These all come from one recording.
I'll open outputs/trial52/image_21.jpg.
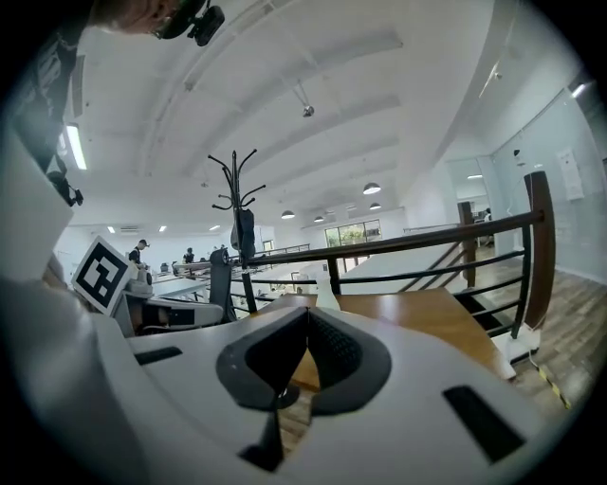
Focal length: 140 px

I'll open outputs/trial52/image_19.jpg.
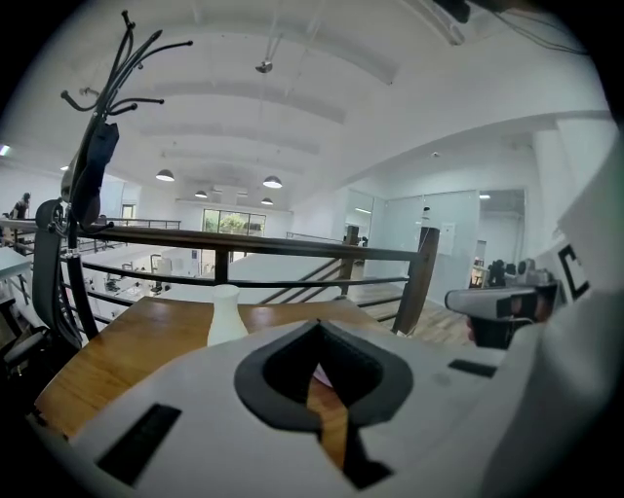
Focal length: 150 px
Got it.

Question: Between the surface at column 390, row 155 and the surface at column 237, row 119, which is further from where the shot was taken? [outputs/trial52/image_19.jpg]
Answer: surface at column 237, row 119

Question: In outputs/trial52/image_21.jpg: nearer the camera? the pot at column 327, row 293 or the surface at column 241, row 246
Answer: pot at column 327, row 293

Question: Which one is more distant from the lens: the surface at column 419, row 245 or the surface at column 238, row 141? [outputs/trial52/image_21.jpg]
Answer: surface at column 238, row 141

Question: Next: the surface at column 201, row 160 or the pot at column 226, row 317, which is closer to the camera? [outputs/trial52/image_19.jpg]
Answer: pot at column 226, row 317

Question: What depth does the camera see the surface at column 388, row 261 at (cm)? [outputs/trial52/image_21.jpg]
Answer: 205

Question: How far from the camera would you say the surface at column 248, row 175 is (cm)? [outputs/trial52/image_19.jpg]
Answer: 485

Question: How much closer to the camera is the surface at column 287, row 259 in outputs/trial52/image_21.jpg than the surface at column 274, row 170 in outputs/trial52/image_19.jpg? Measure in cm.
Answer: 345

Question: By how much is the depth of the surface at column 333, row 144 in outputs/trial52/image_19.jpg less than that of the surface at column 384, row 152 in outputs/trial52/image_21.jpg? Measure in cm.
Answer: 57

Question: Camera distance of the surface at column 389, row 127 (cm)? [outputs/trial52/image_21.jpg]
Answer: 274

